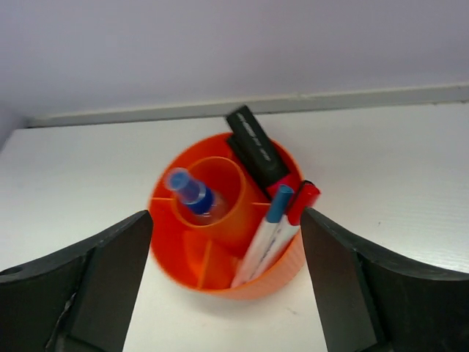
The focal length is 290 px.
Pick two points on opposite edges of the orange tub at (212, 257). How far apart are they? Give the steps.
True size ≈ 15.0 cm
Edge pixels: (171, 164), (262, 296)
Apparent size = √((262 - 171)² + (296 - 164)²) = 160 px
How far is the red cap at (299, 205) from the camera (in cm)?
20.6
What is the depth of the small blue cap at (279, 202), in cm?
22.5
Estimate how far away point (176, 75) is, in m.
0.427
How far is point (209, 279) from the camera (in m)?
0.235
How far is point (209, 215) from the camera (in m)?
0.229
